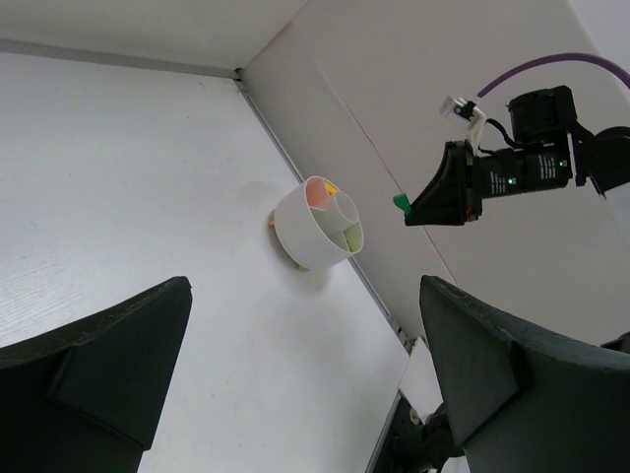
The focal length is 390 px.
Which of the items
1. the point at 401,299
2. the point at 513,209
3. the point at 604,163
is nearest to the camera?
the point at 604,163

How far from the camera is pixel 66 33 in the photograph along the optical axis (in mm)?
493

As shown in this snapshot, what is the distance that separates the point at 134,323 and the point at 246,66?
0.884 meters

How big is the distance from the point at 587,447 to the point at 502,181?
1.523 feet

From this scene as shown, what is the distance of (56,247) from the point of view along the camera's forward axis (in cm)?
37.9

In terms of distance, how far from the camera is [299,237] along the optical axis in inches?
24.06

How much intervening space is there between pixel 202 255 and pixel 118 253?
0.113 metres

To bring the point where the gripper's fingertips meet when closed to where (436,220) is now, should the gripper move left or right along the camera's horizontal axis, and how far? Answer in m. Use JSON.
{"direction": "right", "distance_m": 0.169}

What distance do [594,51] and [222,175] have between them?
2.092 feet

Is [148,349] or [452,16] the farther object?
[452,16]

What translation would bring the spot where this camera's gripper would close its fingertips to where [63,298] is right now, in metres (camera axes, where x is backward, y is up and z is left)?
(-0.213, -0.037, 0.236)

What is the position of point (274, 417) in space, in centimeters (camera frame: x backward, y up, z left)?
(-48.1, -22.0, 5.5)

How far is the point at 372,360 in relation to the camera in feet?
2.311

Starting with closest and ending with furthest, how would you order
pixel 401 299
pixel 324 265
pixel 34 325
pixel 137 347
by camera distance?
pixel 137 347 → pixel 34 325 → pixel 324 265 → pixel 401 299

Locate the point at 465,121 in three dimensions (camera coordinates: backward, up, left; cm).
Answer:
(-47.0, 14.7, -18.1)

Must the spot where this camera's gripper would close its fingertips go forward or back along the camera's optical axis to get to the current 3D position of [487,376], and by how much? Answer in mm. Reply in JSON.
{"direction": "back", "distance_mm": 58}

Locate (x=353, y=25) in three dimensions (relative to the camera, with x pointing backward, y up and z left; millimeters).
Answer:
(-755, 427, -71)

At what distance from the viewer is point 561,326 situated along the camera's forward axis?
2.505ft

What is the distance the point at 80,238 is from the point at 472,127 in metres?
0.464

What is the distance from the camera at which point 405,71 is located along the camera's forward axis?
2.433 ft

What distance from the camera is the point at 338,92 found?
80.8 cm

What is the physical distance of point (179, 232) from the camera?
19.95 inches

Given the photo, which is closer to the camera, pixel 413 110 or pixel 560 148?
pixel 560 148

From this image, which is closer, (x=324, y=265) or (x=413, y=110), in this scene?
(x=324, y=265)

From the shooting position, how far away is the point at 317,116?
84.2cm

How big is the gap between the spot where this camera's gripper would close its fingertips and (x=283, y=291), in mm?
465
